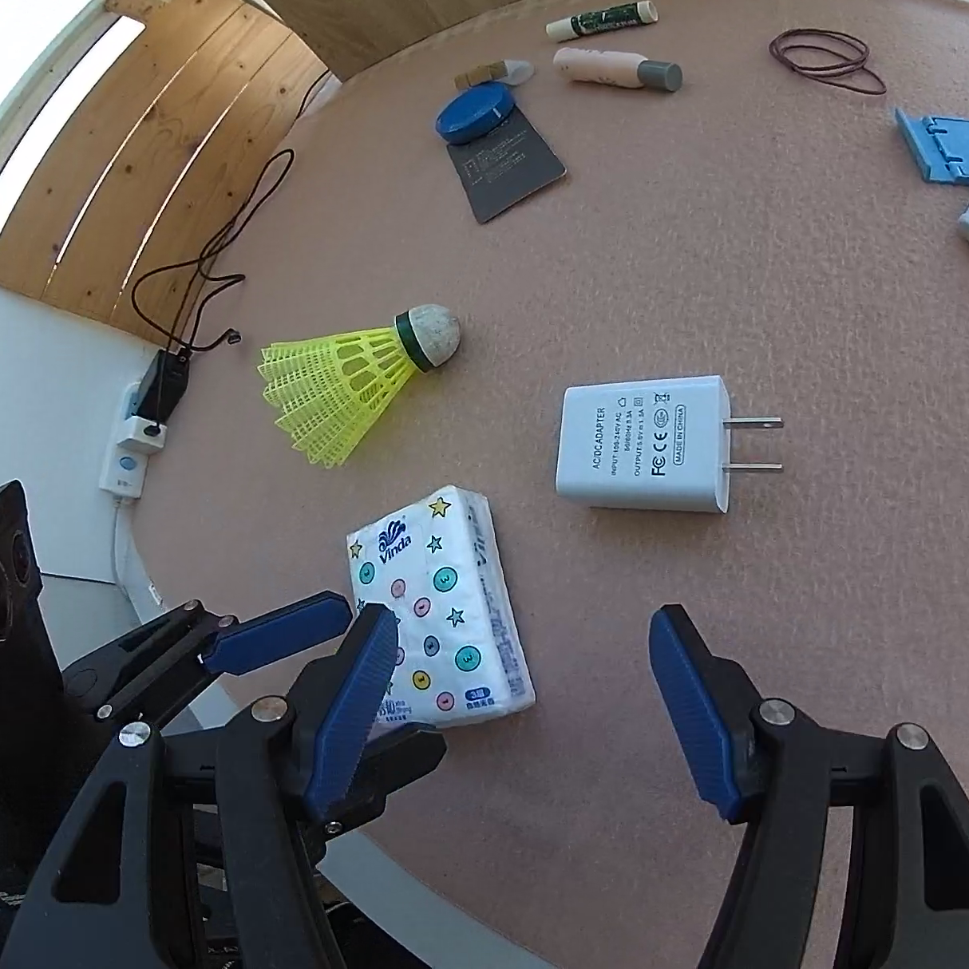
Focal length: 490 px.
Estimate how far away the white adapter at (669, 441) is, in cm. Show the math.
True span ~ 3.5 cm
Opposite edges: (666, 509), (672, 378)
Span in the image = sqrt((672 - 666)**2 + (509 - 378)**2) = 131 px
Distance = focal length * true span / span in the image = 490 * 3.5 / 131 = 13.1 cm
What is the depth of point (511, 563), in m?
0.168
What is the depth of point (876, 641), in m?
0.103
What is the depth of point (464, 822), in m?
0.156
